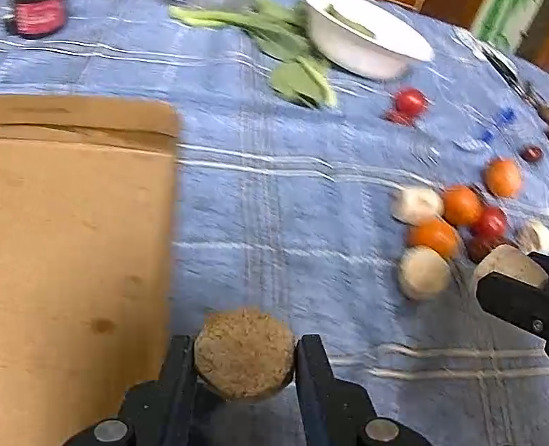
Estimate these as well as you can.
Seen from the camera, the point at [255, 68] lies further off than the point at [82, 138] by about 110 mm.
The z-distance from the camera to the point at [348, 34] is 381 mm.
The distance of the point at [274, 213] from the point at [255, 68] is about 174 mm.
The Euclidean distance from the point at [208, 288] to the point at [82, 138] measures 143 mm.
